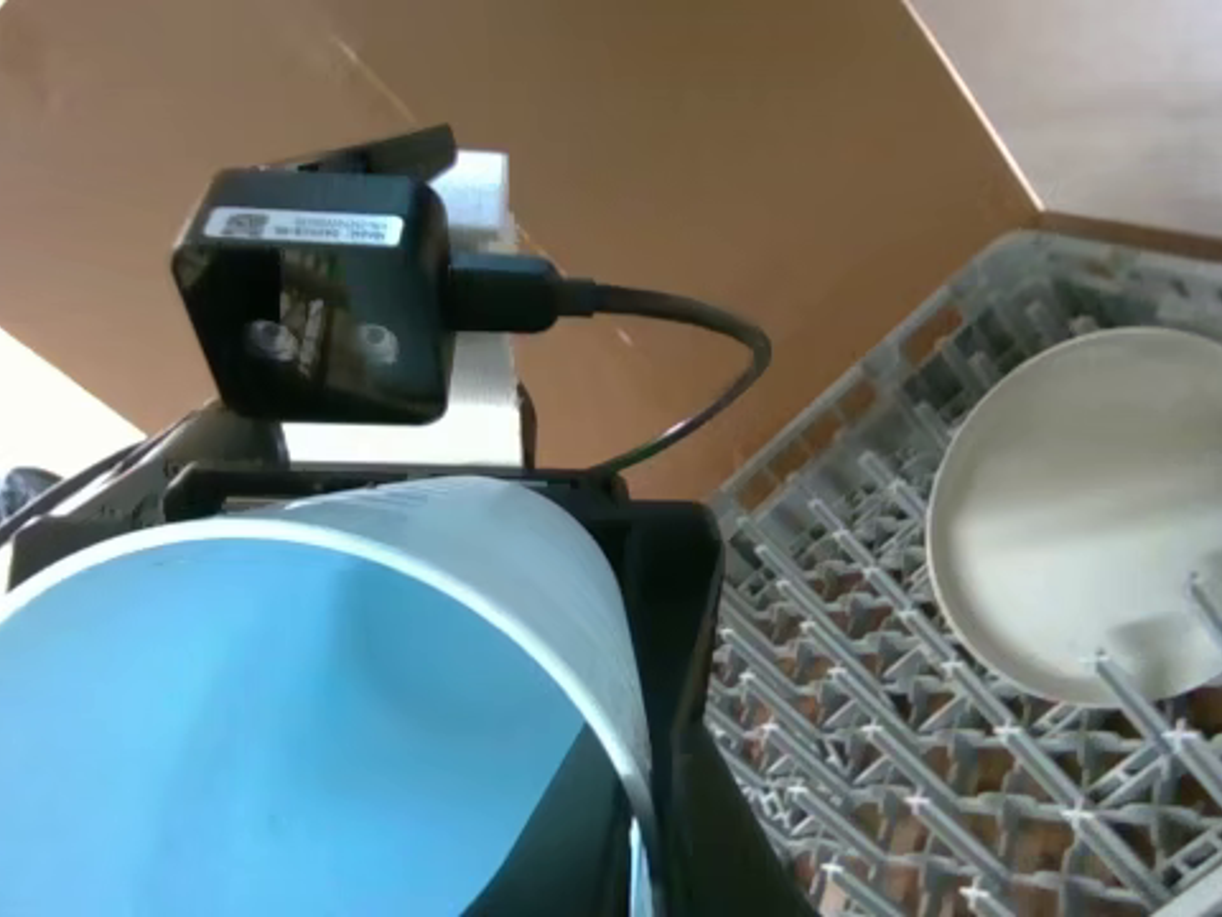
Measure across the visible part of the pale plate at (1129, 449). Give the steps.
Actual span: about 18.7 cm
Edge pixels: (1058, 698), (1181, 331)
Span in the image = sqrt((1181 - 1058)^2 + (698 - 331)^2) = 387 px
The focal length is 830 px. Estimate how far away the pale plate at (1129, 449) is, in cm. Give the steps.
Depth = focal length * actual span / span in the image = 830 * 18.7 / 387 = 40.1 cm
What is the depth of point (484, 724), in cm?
13.2
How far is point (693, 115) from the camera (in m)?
0.785
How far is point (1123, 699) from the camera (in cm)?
38.9
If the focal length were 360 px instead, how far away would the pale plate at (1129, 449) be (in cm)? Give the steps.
Depth = focal length * actual span / span in the image = 360 * 18.7 / 387 = 17.4 cm
